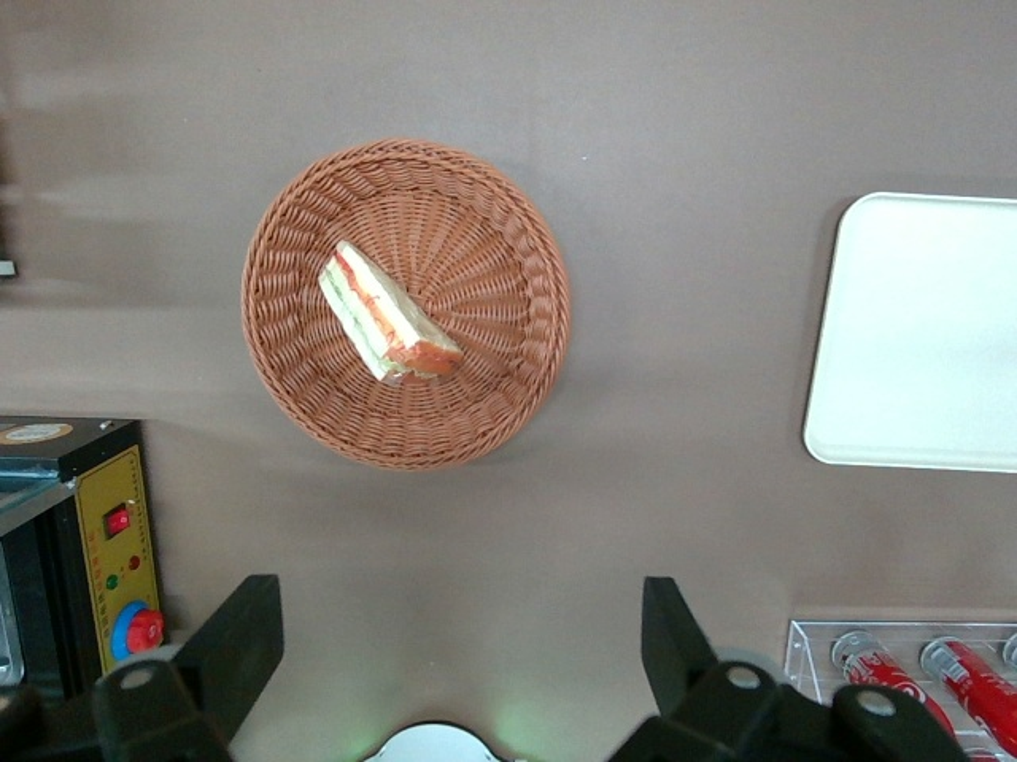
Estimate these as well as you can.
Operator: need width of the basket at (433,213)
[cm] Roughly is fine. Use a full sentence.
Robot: The basket at (433,213) is approximately 29 centimeters in width.
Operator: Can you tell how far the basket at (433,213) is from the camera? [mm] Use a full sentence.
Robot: Measured from the camera, the basket at (433,213) is 566 millimeters away.
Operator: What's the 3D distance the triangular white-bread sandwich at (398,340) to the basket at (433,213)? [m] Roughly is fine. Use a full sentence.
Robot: Going straight from the triangular white-bread sandwich at (398,340) to the basket at (433,213) covers 0.15 meters.
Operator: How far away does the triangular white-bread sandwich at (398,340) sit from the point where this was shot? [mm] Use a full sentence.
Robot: The triangular white-bread sandwich at (398,340) lies at roughly 483 millimeters from the camera.
